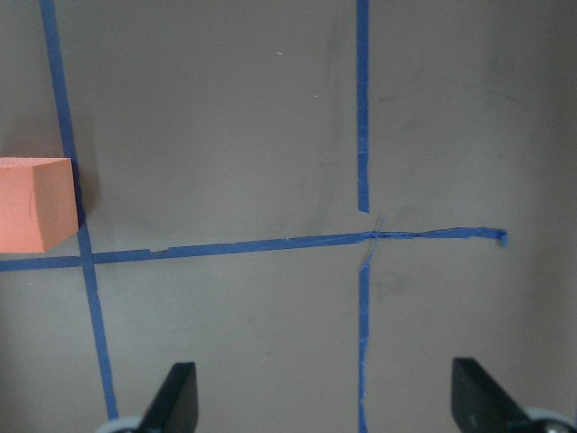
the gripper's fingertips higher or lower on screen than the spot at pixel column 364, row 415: Higher.
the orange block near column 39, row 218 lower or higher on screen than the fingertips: Higher.
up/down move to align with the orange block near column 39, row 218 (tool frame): Up: 0.04 metres.
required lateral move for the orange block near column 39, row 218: Left.
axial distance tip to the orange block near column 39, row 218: 0.14 metres.
